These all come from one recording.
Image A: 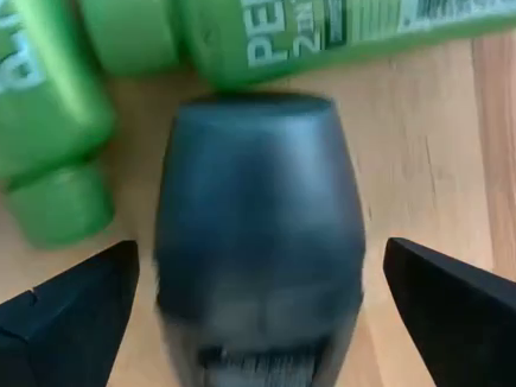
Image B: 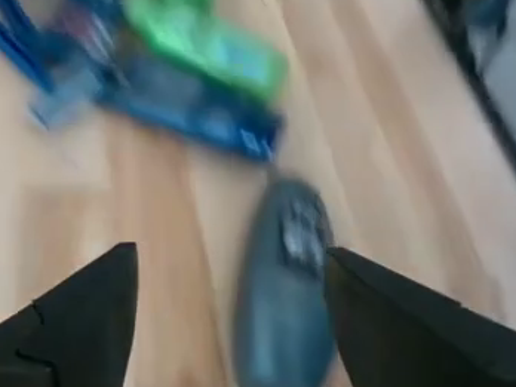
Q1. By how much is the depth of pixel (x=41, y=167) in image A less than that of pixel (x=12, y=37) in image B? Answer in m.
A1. 0.12 metres.

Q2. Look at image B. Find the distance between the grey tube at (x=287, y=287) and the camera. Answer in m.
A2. Approx. 0.21 metres.

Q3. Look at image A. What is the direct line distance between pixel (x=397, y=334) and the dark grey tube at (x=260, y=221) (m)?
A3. Approx. 0.09 metres.

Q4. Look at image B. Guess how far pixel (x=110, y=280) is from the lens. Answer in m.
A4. Approx. 0.08 metres.

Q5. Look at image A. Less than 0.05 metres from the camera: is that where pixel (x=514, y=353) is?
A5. No.

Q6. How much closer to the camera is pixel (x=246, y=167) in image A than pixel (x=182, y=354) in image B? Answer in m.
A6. 0.12 metres.

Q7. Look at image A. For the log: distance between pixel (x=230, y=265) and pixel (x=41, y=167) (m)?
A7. Approx. 0.05 metres.

